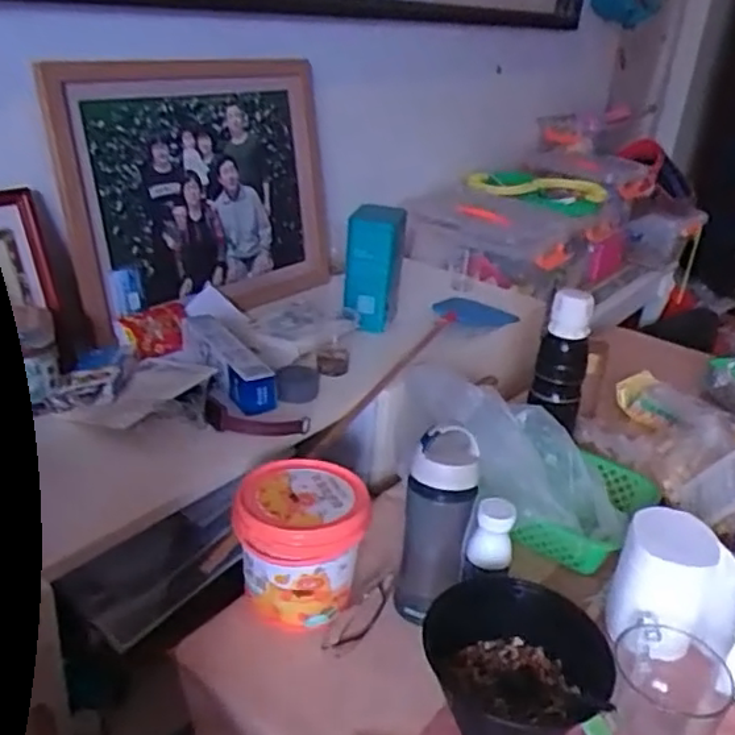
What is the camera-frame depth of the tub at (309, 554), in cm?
76.7
